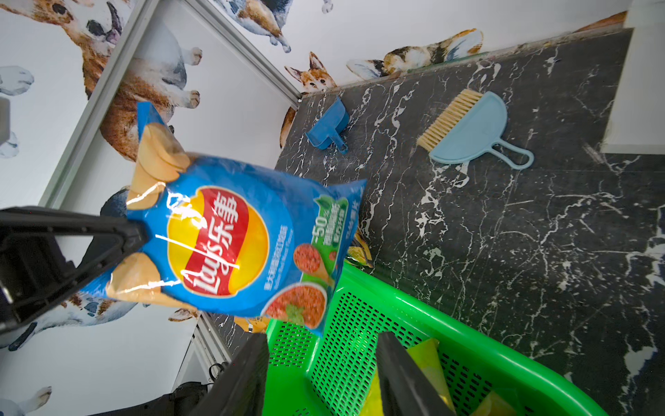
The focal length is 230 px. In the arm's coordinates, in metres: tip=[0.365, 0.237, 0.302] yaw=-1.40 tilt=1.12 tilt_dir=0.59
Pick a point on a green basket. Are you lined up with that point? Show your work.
Green basket: pixel (319, 370)
Going straight down, the gripper lands at: (466, 347)
Offset right in the image ≈ -0.243 m
Offset up in the image ≈ -0.033 m
Image right, in the arm's axes = (cos(yaw), sin(yaw)) = (cos(-1.40), sin(-1.40)) = (0.170, -0.985)
Image up, in the arm's axes = (-sin(yaw), cos(yaw)) = (0.985, 0.170)
Move = offset right × image right + offset up × image up = -0.243 × (0.170, -0.985) + (-0.033) × (0.985, 0.170) = (-0.074, 0.234) m
New position = tip + move = (0.365, 0.237) + (-0.074, 0.234) = (0.291, 0.471) m
Distance to move = √((-0.074)² + 0.234²) = 0.245 m
Lined up (within 0.02 m)? 0.245 ≥ 0.02, so no
